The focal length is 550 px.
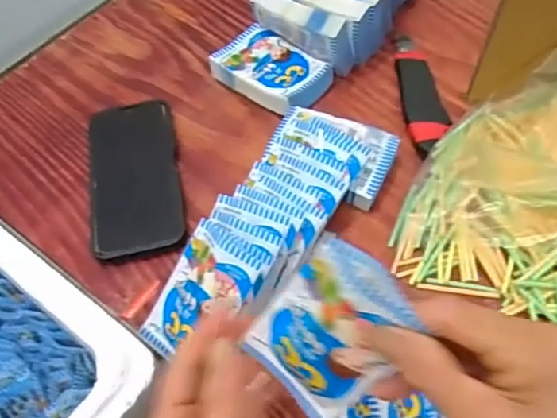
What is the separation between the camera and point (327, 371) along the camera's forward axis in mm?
276

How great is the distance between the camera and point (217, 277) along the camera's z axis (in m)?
0.385

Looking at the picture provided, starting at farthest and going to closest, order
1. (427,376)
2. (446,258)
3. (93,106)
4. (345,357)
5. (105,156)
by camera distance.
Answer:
(93,106) → (105,156) → (446,258) → (345,357) → (427,376)

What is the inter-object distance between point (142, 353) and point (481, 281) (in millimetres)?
261

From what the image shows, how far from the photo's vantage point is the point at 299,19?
0.519 metres

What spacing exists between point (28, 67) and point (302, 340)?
19.06 inches

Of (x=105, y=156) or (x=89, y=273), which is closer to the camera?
(x=89, y=273)

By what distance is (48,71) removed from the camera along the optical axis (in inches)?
23.17

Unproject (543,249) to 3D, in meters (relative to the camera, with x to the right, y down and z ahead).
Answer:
(0.204, 0.031, 0.420)

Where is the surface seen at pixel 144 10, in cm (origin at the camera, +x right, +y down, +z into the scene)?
(-15.7, -23.1, 63.7)

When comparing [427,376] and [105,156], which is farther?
[105,156]

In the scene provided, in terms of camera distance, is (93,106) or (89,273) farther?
(93,106)

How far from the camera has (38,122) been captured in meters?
0.552

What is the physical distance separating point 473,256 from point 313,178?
0.141 m

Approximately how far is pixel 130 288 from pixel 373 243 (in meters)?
0.201

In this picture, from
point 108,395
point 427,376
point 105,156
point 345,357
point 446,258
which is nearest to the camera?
point 427,376

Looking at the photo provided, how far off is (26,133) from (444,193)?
0.405m

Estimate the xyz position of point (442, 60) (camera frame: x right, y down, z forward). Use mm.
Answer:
(165, -149, 548)

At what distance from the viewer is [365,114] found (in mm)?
536

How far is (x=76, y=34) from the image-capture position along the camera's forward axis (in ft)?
2.032

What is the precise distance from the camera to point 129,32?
2.026 feet

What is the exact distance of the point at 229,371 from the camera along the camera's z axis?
28.8cm

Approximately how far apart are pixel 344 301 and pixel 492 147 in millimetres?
280
